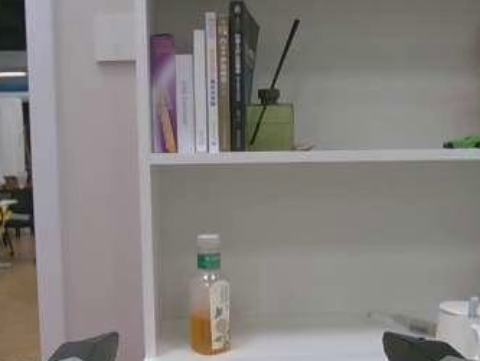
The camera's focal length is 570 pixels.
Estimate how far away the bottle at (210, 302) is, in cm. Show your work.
True size ≈ 20.3 cm
Edges: (210, 234), (210, 354)
Apparent size = 354 - 234 = 120 px
Depth = focal length × true size / apparent size = 570 × 20.3 / 120 = 96.4 cm
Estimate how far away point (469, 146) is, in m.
1.008
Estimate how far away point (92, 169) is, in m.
1.170
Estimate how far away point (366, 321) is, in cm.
114.8
